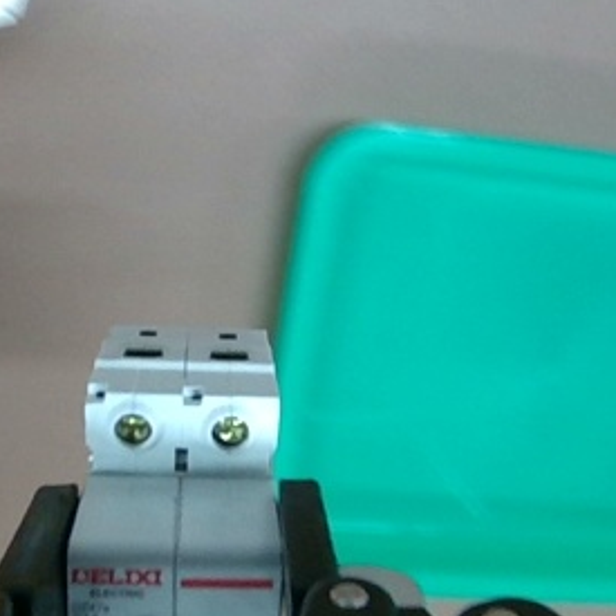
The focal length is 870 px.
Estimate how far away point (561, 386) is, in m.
0.496
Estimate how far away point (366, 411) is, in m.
0.485
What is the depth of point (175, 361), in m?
0.171
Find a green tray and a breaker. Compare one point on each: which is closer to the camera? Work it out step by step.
Green tray: pixel (570, 366), depth ≈ 49.2 cm
Breaker: pixel (175, 545), depth ≈ 14.0 cm
Compare the depths: 14.0 < 49.2
Closer: breaker
